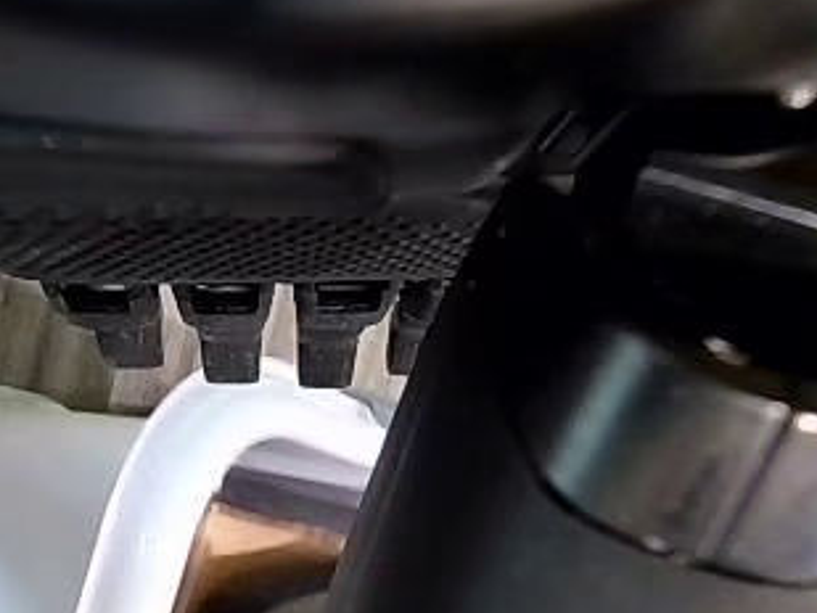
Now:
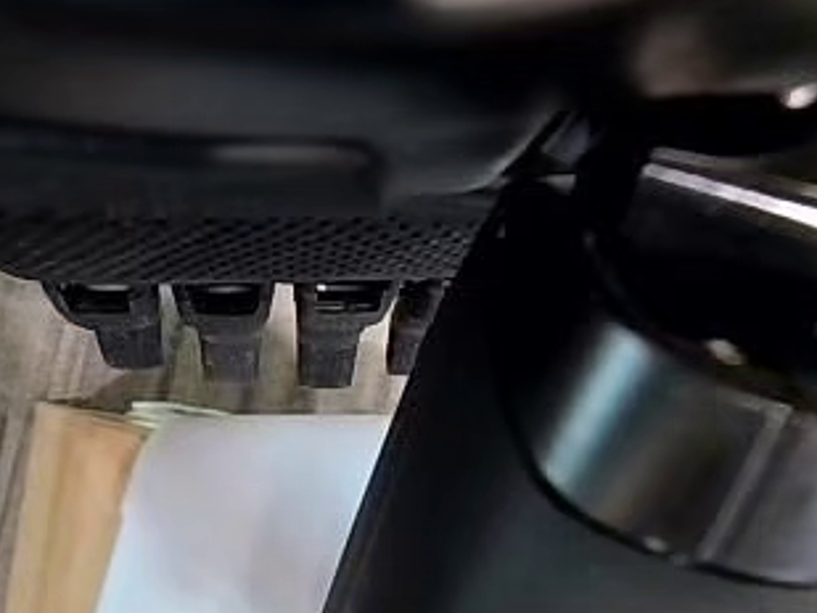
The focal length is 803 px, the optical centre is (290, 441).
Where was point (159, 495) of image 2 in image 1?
out of view
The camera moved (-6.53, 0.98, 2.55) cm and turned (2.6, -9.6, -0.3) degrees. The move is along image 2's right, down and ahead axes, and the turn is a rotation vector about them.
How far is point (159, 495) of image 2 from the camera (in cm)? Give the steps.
In image 1: out of view, so can't triangulate
Depth ≈ 47.3 cm
